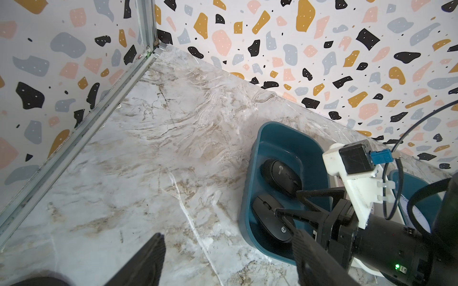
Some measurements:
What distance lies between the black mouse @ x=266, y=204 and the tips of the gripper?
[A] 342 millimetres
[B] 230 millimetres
B
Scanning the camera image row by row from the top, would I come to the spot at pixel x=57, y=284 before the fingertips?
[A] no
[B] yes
A
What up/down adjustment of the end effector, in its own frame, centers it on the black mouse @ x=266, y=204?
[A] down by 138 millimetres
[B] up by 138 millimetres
A
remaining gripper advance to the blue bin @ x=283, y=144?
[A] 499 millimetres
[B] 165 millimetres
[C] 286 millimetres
C
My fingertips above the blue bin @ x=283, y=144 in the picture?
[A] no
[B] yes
A
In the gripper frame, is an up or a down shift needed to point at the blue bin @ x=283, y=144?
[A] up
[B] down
B
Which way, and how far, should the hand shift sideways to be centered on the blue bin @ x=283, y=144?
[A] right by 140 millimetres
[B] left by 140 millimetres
A
